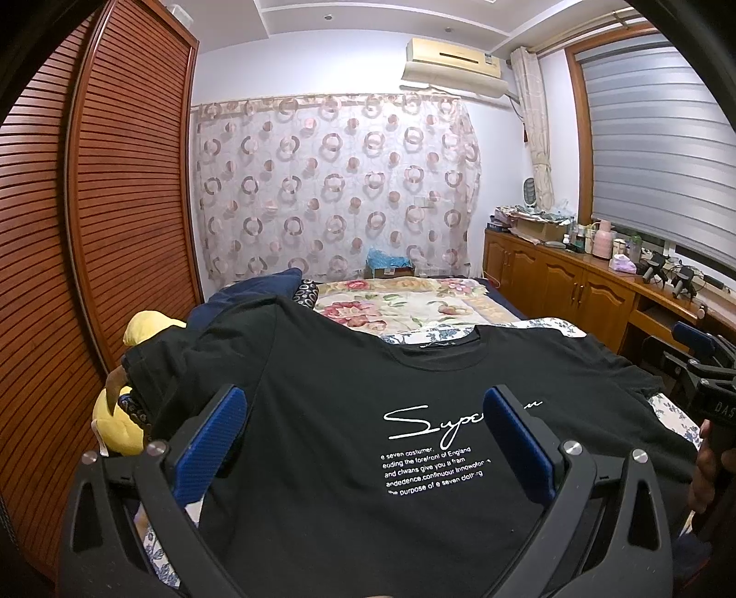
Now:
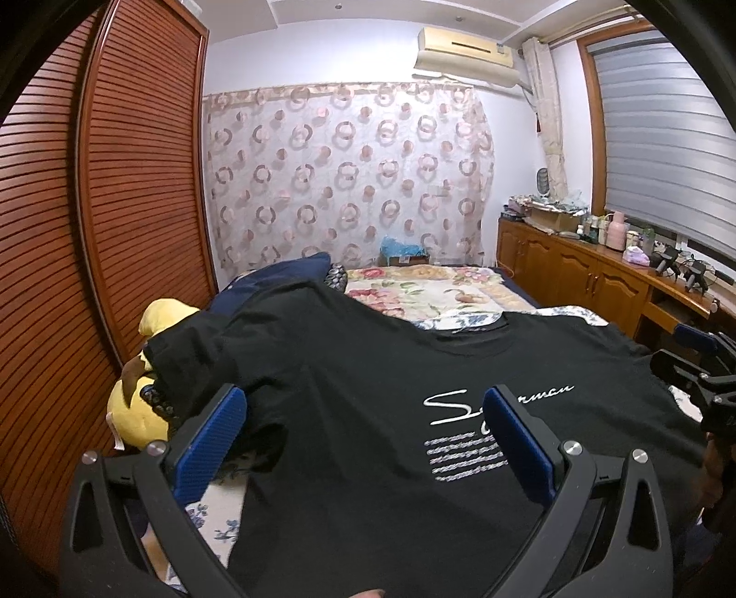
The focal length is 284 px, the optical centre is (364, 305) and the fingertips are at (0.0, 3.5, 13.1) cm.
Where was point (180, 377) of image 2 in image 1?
[151, 387]
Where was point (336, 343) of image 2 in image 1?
[301, 358]
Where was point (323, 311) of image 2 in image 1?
[288, 327]
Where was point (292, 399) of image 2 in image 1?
[251, 413]
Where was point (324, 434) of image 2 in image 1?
[280, 447]
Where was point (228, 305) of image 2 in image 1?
[203, 319]
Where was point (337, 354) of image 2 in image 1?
[301, 369]
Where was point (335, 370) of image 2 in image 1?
[297, 384]
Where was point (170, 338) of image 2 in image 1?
[145, 350]
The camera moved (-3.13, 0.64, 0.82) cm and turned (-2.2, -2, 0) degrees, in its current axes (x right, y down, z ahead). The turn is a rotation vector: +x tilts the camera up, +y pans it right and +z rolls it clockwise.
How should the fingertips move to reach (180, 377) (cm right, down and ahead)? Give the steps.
Same point in image 1: (151, 387)
Lens distortion: too large to triangulate
Depth ≈ 20.7 cm
Right of the camera ≈ -16.4 cm
Down from the camera ≈ 6.4 cm
Offset = (right, down, depth) − fingertips = (-16.4, 6.4, 20.7) − (0.0, 3.5, 13.1) = (-16.4, 2.9, 7.6) cm
Is that point where the fingertips would close? no
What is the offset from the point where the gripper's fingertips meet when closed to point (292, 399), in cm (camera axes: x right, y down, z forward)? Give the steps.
Same point in image 1: (251, 413)
Lens distortion: too large to triangulate
Depth ≈ 21.4 cm
Right of the camera ≈ -5.8 cm
Down from the camera ≈ 7.6 cm
Offset = (right, down, depth) − fingertips = (-5.8, 7.6, 21.4) − (0.0, 3.5, 13.1) = (-5.8, 4.1, 8.3) cm
Is that point where the fingertips would close? no
